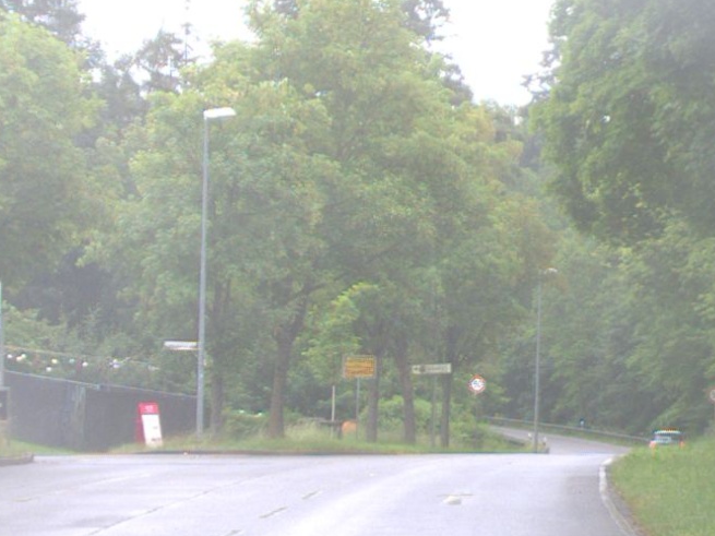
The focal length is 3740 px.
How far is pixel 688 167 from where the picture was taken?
195 feet

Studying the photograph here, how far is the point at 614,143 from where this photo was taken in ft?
200

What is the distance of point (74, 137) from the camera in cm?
6687

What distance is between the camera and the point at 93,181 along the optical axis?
2683 inches

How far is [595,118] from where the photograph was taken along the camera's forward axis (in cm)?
6009

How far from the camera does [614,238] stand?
62033 millimetres
